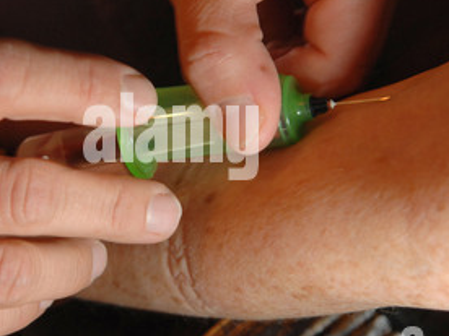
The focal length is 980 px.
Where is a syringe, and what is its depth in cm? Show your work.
Position in the image: (178, 130)
Edge pixels: (18, 153), (389, 98)
Apparent size = √((389 - 18)² + (153 - 98)²) = 375 px
Actual size ≈ 10.9 cm
Depth = focal length × actual size / apparent size = 980 × 10.9 / 375 = 28.5 cm
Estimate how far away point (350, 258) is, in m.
0.272
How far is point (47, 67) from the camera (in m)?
0.267
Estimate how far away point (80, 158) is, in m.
0.302
